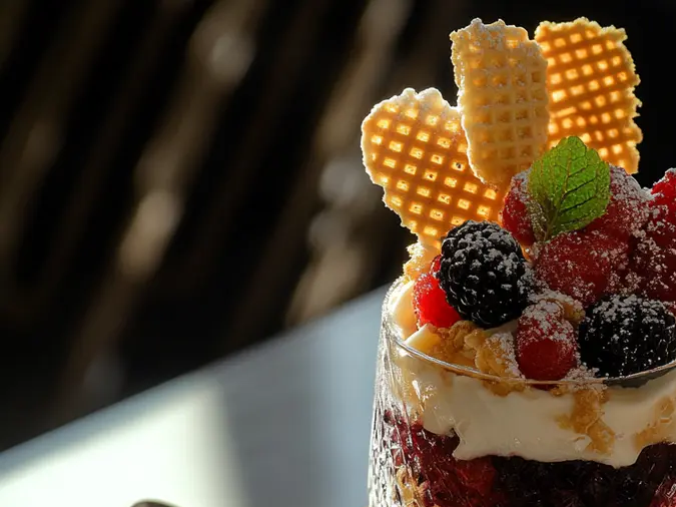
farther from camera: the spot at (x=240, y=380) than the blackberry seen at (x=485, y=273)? Yep.
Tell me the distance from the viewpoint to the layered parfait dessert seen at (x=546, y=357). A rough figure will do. Somewhere near 54 centimeters.
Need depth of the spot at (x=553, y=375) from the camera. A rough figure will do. Looks like 55 centimeters.
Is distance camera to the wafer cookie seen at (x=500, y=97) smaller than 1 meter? Yep.
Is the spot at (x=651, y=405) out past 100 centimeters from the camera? Nope.
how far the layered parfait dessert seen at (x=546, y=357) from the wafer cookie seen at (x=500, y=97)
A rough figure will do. About 6 centimeters.
